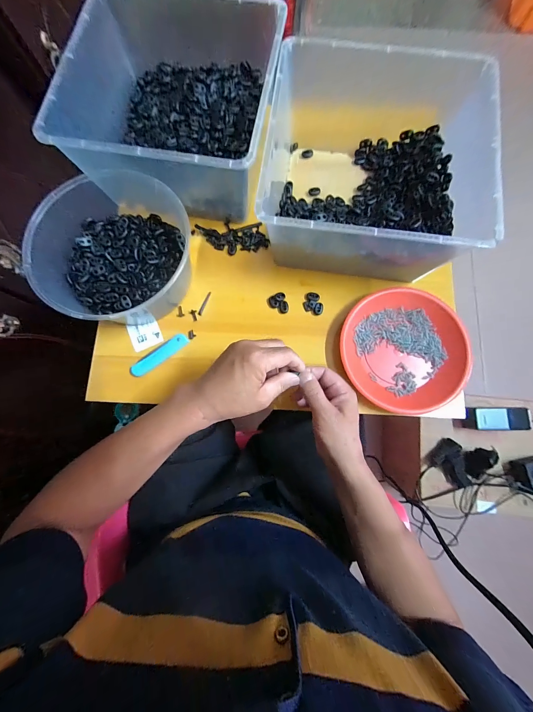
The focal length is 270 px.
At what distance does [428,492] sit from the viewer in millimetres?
674

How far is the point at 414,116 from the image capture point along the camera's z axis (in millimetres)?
469

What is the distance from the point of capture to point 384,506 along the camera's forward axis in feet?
1.077

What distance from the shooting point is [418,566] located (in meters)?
0.325

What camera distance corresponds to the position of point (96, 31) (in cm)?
41.5

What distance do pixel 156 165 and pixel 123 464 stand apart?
444 millimetres

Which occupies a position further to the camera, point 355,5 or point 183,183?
point 355,5

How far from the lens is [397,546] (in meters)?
0.325

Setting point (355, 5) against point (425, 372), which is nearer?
point (425, 372)

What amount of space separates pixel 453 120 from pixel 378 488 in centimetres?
57.5

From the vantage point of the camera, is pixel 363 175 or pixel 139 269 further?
pixel 363 175

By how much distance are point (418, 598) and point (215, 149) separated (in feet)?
2.272

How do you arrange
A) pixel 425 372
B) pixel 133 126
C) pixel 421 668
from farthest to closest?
1. pixel 133 126
2. pixel 425 372
3. pixel 421 668

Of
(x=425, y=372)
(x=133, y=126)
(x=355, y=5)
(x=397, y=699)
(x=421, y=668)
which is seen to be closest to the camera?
(x=397, y=699)

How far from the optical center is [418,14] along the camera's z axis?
1.463 m

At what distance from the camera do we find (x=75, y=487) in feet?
0.961

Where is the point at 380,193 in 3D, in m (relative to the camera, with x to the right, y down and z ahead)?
(0.203, -0.289, 0.476)

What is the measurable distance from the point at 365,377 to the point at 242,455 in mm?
281

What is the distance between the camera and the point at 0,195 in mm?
424

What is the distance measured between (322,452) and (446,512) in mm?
572

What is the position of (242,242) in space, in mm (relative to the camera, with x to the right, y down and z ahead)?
(-42, -202, 475)

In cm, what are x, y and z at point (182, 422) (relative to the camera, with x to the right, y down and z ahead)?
(-9.1, 7.3, 29.1)

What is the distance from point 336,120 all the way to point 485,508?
0.918 metres
